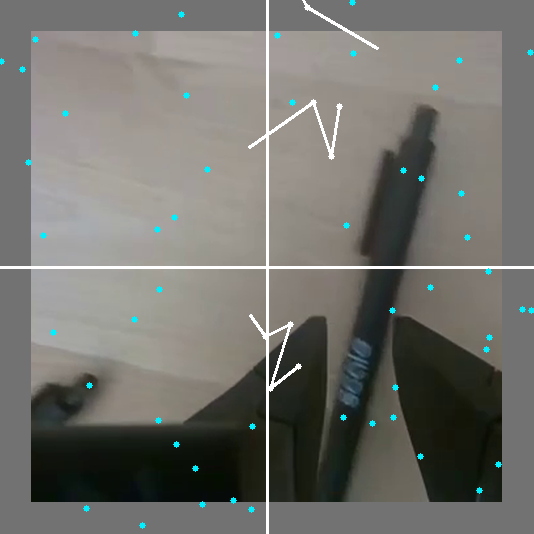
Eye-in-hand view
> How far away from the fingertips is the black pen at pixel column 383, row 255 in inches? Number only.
1.0
